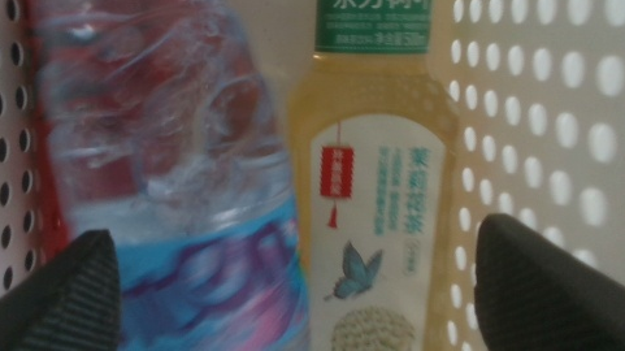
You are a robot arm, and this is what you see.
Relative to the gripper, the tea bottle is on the right.
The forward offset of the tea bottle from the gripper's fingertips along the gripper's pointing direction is 2.7 inches.
